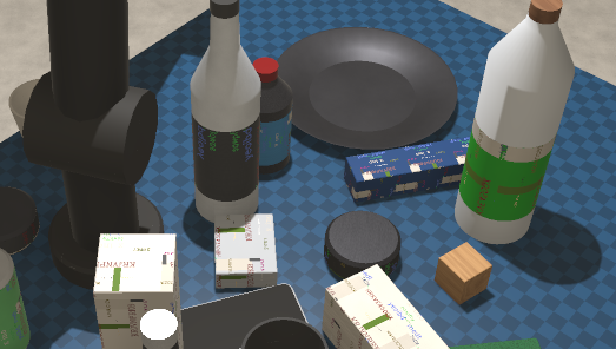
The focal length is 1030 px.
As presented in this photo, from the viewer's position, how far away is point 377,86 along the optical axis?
1.385 metres

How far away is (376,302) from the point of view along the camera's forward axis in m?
1.048

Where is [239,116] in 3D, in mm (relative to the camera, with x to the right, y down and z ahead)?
(-72, -62, 1087)

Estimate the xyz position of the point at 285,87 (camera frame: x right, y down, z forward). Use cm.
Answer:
(-2.6, -10.2, 120.7)

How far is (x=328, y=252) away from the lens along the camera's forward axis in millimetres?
1152

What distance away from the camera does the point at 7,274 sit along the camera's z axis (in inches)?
38.81

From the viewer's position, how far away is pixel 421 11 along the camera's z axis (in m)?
1.513

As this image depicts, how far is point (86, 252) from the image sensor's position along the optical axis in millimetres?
1120

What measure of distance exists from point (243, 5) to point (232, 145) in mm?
448

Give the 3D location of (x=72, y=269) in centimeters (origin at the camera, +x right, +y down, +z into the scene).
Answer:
(-25.7, 10.4, 110.8)

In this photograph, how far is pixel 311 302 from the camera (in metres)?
1.133

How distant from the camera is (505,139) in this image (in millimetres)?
1092

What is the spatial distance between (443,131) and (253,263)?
34.5 cm

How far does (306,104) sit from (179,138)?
0.175m

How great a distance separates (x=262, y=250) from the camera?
114.7cm

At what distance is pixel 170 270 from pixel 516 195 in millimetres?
443
